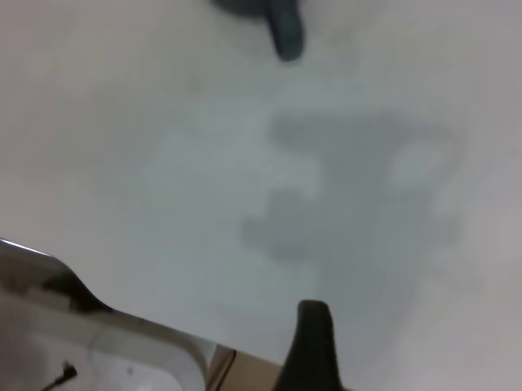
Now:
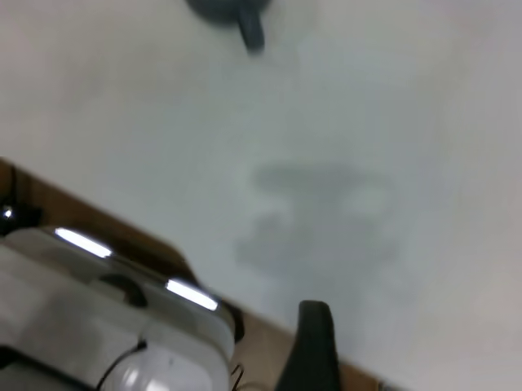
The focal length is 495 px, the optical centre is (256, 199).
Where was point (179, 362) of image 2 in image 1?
[142, 371]
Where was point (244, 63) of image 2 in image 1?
out of view
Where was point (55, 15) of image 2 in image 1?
out of view
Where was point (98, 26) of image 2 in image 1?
out of view
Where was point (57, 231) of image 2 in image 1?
out of view
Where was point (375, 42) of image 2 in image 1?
out of view
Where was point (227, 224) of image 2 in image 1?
[130, 211]
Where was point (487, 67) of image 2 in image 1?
out of view
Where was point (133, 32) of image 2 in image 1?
out of view
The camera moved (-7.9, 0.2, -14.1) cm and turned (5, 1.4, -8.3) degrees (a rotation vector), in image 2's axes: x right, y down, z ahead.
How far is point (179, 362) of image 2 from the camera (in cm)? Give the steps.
Same point in image 1: (142, 371)
Lens distortion: small
Corrected for the turn = (142, 371) rotated by (-5, -1.4, 8.3) degrees = (97, 402)
Parallax in x = 97 - 179 = -82 px
Pixels from centre = 97 - 256 = -159 px
Depth = (focal length * move right - pixels from centre * move ahead) / parallax = (495 * (-7.9) - (-159) * (-14.1)) / (-82) = (-3910.5 - 2241.9) / (-82) = -6152.4 / (-82) = 75.0 cm
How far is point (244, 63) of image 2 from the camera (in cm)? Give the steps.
Same point in image 1: out of view, so can't triangulate
Estimated depth ≈ 52.1 cm
